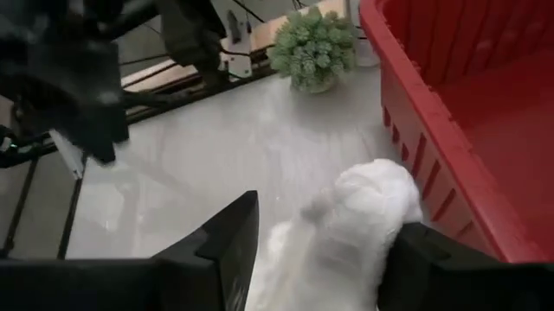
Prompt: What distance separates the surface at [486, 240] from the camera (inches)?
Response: 7.0 inches

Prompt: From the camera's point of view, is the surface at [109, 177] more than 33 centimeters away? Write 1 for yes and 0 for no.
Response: 1

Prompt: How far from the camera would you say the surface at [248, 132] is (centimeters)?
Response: 56.0 centimeters

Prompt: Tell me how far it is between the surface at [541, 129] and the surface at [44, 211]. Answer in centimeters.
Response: 91.8 centimeters

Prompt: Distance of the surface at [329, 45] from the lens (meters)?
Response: 0.427 meters

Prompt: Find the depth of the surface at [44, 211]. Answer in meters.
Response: 0.616 meters

